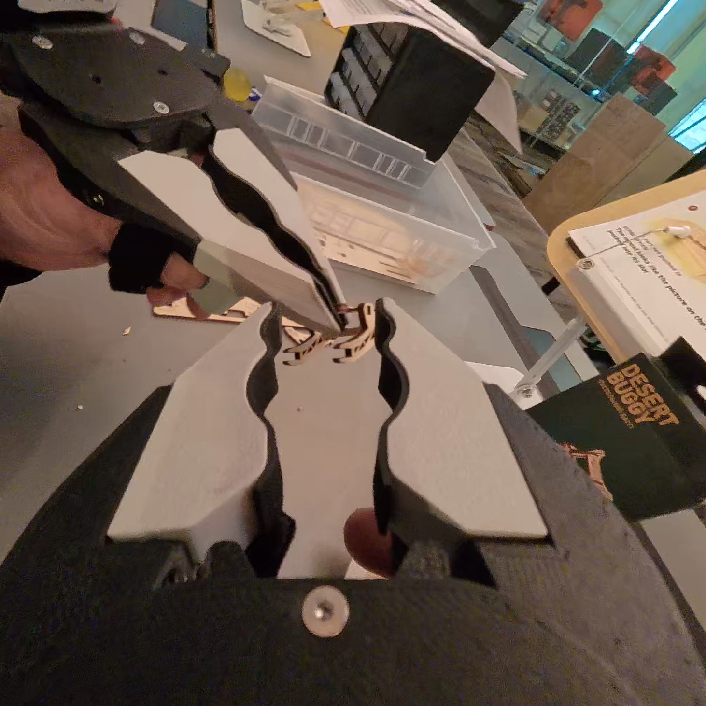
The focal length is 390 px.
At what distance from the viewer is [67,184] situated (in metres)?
0.131

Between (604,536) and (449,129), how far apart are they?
73.0 centimetres

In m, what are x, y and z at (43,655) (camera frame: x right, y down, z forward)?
(-0.039, 0.037, 0.047)

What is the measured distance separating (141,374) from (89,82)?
7.78 inches

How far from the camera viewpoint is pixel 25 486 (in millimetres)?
212

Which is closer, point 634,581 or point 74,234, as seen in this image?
point 634,581

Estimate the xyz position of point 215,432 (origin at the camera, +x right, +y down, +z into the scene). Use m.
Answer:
(-0.029, 0.016, 0.079)

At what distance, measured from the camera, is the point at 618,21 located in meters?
4.424

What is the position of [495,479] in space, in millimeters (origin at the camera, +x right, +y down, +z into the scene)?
(26, 23, 74)

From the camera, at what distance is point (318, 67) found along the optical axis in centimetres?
93.8

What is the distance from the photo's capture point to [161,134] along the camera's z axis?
0.506 ft

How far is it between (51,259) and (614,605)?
0.801 feet

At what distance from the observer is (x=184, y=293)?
0.212 m

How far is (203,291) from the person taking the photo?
0.577 ft

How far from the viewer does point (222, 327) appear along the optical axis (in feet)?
1.133

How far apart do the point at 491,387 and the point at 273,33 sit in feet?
3.771

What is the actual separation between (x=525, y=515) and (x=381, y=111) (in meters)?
0.681

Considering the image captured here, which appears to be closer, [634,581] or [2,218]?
[634,581]

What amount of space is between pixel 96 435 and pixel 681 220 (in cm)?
50.4

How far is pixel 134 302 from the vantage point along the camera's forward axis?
1.031ft
